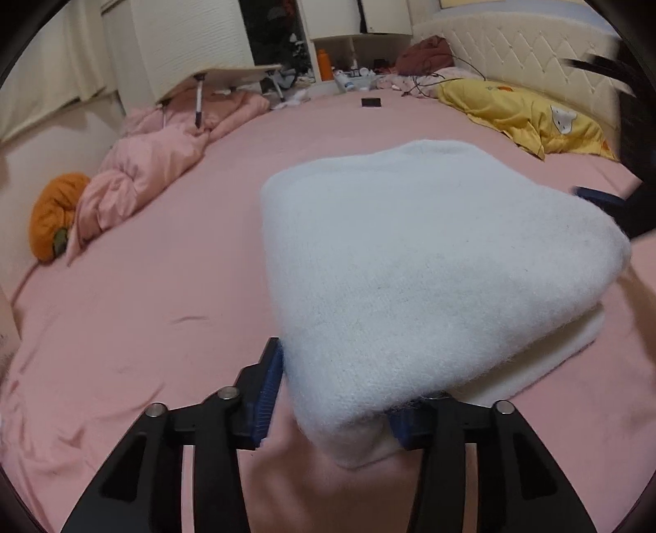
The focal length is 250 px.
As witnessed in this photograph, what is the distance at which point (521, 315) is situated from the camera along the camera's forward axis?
0.08 metres

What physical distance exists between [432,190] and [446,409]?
0.14 metres

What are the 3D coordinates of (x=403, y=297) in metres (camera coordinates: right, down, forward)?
(0.029, 0.012, 0.093)

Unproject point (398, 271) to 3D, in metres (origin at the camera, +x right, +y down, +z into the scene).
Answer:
(0.029, 0.002, 0.102)

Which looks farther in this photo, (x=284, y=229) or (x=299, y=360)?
(x=284, y=229)

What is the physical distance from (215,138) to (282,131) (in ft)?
1.26

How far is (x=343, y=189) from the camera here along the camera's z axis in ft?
0.58

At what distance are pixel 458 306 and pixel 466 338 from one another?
0.01 meters

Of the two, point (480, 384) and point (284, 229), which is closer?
point (480, 384)

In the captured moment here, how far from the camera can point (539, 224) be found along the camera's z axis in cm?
11.3

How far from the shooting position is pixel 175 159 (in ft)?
1.71

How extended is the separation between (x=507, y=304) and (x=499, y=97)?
0.65 metres

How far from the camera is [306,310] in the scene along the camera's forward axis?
0.10m

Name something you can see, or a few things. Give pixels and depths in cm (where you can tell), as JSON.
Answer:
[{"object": "orange pumpkin cushion", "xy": [52, 217]}, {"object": "folded white fluffy sweater", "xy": [431, 267], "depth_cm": 9.9}, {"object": "quilted headboard", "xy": [513, 53]}, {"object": "pink bed sheet", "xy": [143, 308], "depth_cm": 22.2}, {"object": "yellow blanket", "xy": [522, 110]}, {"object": "crumpled pink duvet", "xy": [164, 156], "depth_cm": 48.9}]

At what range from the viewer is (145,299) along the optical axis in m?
0.23

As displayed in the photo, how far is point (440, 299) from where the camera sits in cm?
8.8

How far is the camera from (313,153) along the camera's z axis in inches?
17.05

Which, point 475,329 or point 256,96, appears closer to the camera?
point 475,329
